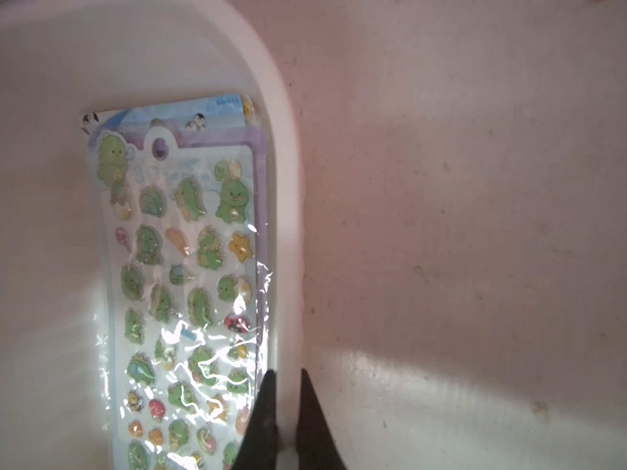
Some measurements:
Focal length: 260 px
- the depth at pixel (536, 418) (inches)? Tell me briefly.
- It's roughly 4 inches from the lens.
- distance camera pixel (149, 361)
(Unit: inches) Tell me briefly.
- Roughly 6 inches from the viewpoint.
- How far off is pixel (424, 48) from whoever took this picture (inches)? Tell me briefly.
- Approximately 4 inches.
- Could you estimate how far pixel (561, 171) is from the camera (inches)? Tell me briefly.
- Its depth is about 4 inches.
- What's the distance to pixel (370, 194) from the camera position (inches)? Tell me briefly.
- Close to 5 inches.
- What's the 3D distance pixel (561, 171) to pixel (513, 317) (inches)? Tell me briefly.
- That's roughly 2 inches.
